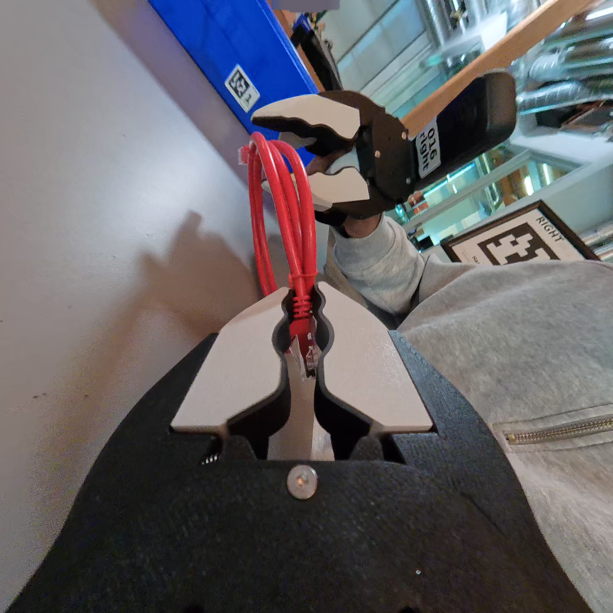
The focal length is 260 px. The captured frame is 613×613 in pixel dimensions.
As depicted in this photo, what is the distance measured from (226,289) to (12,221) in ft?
0.35

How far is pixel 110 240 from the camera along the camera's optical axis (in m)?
0.14

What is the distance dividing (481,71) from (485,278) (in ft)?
9.40

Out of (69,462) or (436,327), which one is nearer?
(69,462)

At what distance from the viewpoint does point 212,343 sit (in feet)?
0.29

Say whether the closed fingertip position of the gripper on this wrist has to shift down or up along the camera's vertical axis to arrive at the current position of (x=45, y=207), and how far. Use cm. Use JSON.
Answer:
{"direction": "up", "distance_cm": 3.6}

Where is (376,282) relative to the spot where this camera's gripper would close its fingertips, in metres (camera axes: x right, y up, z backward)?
(0.111, 0.028, -0.256)

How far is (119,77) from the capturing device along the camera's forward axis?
0.20m

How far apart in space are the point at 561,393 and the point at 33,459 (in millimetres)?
335

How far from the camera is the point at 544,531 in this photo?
167mm

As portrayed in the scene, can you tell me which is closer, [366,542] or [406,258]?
[366,542]

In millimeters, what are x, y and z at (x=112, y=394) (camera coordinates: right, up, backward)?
(-80, -37, -106)

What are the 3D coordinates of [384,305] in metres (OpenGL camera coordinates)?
(0.132, 0.001, -0.438)

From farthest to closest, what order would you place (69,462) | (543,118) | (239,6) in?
(543,118) > (239,6) > (69,462)

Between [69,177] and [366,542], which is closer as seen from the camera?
[366,542]

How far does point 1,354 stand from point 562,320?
40.1 centimetres

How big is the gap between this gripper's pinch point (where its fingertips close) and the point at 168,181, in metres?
0.14

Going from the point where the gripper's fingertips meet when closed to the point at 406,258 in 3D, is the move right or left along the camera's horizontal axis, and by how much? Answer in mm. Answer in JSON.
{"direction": "right", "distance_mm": 154}

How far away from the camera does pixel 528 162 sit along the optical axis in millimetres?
3551

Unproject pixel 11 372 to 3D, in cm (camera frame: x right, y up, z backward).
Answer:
(-10.0, -2.2, -8.7)

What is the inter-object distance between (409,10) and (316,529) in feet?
24.59

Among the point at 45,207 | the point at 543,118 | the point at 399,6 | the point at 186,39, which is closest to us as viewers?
the point at 45,207

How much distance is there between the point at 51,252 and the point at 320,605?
5.94 inches

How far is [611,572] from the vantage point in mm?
146

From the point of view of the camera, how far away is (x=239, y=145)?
0.34m

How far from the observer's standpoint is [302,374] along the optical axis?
13.0 cm

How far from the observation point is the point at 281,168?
122 mm
